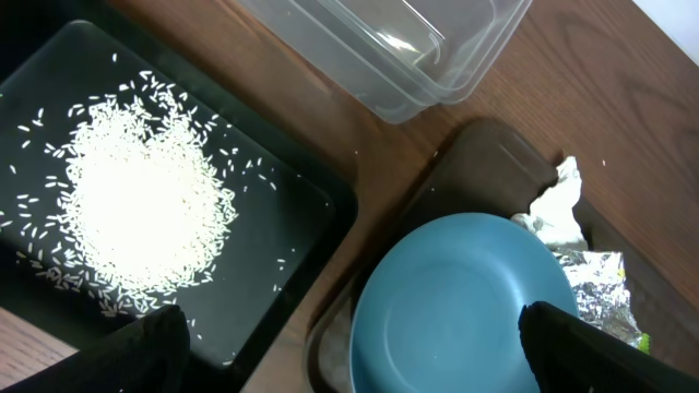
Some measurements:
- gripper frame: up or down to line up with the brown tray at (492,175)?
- down
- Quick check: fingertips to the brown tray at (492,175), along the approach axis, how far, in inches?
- around 9.9in
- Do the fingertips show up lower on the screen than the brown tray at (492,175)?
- yes
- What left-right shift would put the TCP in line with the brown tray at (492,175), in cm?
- right: 13.7cm
